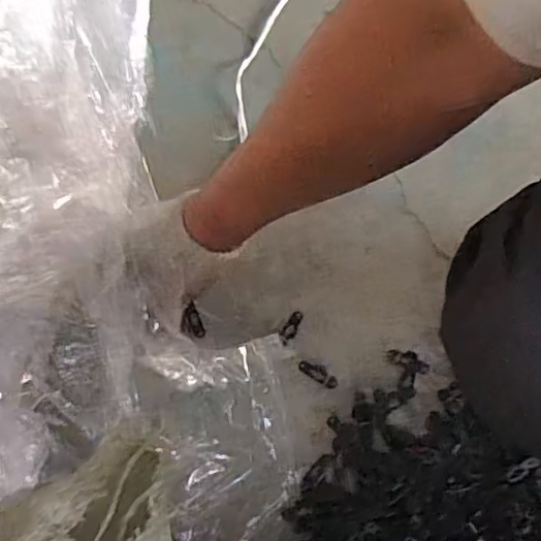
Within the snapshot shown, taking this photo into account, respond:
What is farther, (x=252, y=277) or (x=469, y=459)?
(x=252, y=277)

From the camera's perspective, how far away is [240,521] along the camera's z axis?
0.576 meters

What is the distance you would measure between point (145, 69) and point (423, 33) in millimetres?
333

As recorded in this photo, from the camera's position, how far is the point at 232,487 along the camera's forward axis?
0.581 m

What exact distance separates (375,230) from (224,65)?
0.265 meters

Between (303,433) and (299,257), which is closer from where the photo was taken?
(303,433)

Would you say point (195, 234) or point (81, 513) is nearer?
point (81, 513)

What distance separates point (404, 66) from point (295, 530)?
422mm

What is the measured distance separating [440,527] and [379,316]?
22.3cm

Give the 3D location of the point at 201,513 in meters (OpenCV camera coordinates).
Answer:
(-0.065, 0.233, 0.570)

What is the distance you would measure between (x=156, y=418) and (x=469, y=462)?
1.012 ft

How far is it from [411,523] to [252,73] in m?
0.548

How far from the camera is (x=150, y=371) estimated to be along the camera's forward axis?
1.891 feet

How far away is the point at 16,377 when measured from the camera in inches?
19.97

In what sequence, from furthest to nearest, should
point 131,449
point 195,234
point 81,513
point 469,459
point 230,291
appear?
point 230,291 → point 469,459 → point 195,234 → point 131,449 → point 81,513

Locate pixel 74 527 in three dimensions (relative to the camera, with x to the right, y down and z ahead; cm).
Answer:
(-10.7, 14.1, 33.0)

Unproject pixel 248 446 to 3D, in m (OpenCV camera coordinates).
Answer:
(-0.021, 0.173, 0.590)

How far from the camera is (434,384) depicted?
0.615 meters

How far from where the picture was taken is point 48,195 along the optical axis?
20.56 inches

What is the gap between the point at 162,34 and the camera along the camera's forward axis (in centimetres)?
80.3

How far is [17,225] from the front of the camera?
0.501 metres

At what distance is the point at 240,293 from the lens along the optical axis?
668mm

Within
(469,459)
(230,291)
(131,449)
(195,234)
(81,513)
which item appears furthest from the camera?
(230,291)
